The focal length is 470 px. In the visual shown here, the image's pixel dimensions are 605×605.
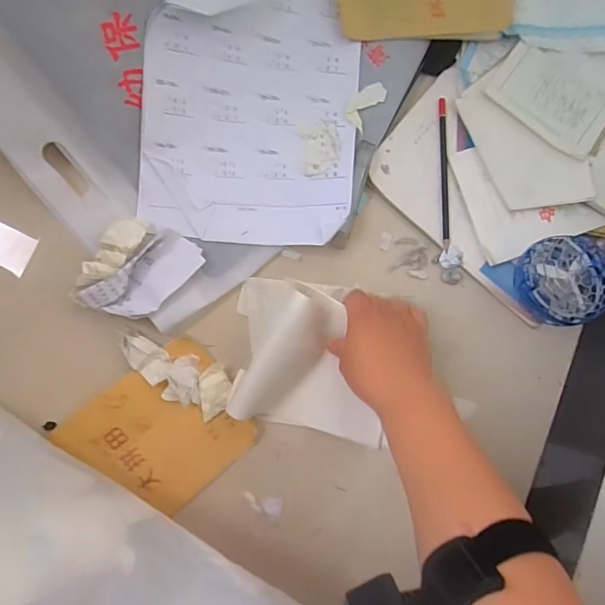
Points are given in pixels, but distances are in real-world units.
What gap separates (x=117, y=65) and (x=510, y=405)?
0.530m

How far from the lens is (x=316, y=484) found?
0.468 m

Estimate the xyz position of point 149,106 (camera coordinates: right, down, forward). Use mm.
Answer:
(-147, -189, 449)

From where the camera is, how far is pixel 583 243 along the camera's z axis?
0.460 m

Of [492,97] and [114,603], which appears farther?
[492,97]

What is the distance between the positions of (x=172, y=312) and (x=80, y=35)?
0.252 meters

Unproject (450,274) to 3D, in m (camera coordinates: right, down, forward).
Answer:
(0.161, -0.030, 0.508)

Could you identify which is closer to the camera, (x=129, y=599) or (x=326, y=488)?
(x=129, y=599)

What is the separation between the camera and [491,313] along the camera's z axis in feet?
1.713

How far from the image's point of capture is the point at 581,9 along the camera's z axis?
52.0 cm

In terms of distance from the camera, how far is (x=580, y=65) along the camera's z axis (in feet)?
1.730

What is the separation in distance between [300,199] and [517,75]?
0.958 ft

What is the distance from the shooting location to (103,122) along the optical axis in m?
0.438

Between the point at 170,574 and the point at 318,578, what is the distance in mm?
209

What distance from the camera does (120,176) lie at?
45.9cm

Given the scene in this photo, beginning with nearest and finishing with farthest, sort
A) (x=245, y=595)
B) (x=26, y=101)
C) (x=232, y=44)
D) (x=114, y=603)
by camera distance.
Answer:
(x=114, y=603) → (x=245, y=595) → (x=26, y=101) → (x=232, y=44)

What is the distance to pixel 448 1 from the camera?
19.25 inches

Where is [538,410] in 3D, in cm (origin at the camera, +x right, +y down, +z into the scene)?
(26.6, 12.2, 52.6)

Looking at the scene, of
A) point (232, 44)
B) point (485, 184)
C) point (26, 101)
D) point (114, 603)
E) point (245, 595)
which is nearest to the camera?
point (114, 603)

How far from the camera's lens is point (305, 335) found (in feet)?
1.476

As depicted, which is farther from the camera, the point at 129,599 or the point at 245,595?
the point at 245,595

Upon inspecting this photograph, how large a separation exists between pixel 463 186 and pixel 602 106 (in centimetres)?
18.3

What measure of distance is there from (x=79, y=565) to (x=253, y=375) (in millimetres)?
193
